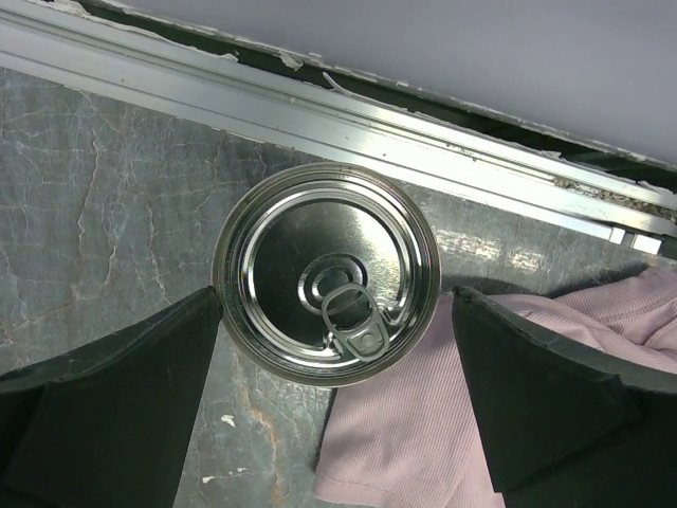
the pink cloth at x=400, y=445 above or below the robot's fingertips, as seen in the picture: below
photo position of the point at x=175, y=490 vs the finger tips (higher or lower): lower
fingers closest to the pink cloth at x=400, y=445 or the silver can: silver can
